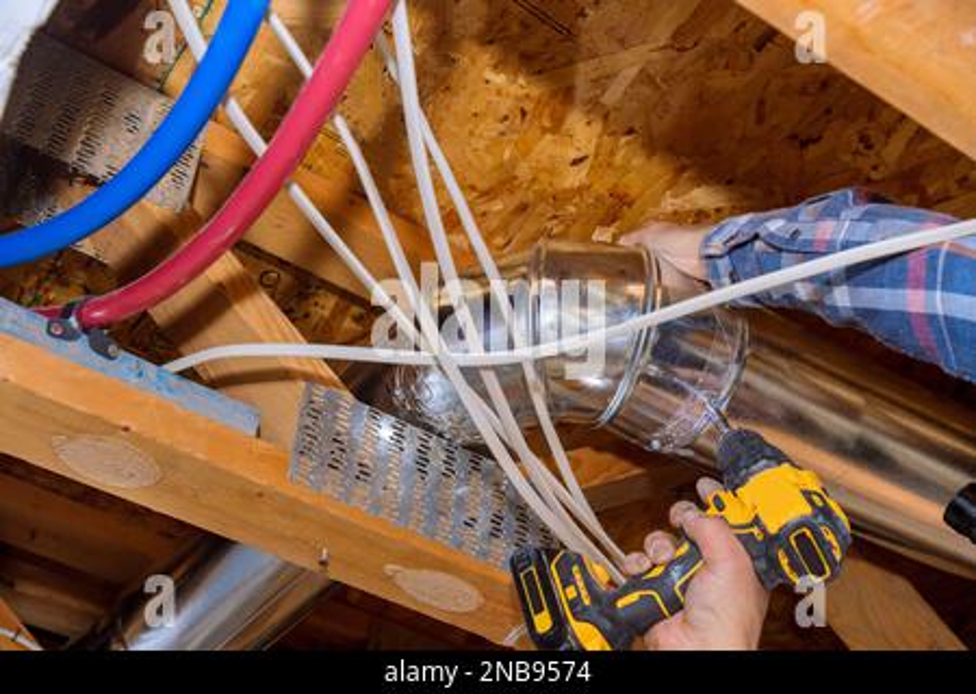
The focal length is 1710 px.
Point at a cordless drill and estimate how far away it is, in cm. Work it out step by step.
Pixel: (658, 595)
Edge pixels: (528, 625), (827, 495)
Apparent size = √((827 - 528)² + (625 - 495)²) = 326 px
True size ≈ 22.3 cm
Distance from the camera = focal length × true size / apparent size = 1710 × 22.3 / 326 = 117.0 cm
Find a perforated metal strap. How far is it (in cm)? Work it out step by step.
Pixel: (411, 478)
Edge pixels: (300, 423), (551, 545)
Apparent size = √((551 - 300)² + (545 - 423)²) = 279 px
True size ≈ 21.8 cm
Distance from the camera = focal length × true size / apparent size = 1710 × 21.8 / 279 = 133.6 cm
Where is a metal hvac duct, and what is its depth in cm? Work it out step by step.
Pixel: (217, 603)
Edge pixels: (83, 645), (324, 577)
Apparent size = √((324 - 83)² + (645 - 577)²) = 250 px
True size ≈ 22.4 cm
Distance from the camera = focal length × true size / apparent size = 1710 × 22.4 / 250 = 153.2 cm
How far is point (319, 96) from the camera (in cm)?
104.0
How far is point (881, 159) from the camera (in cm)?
149.4
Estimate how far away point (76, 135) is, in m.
1.365
